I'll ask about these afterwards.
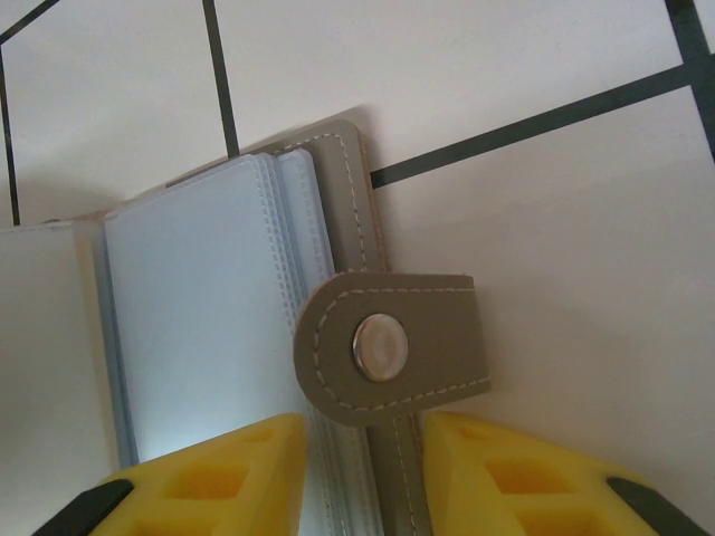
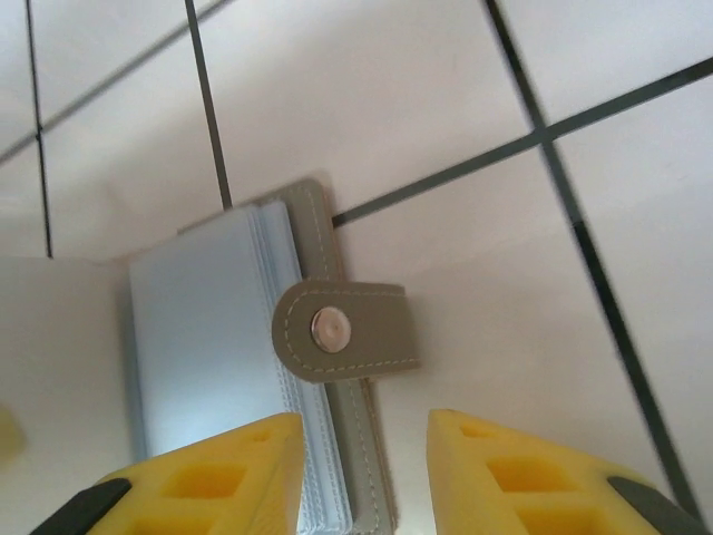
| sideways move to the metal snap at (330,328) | Left: 0.008 meters |
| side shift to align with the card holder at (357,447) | Left: 0.002 meters |
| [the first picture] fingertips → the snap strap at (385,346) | 0.038 meters |
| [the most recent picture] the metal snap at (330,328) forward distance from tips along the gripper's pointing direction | 0.012 meters |
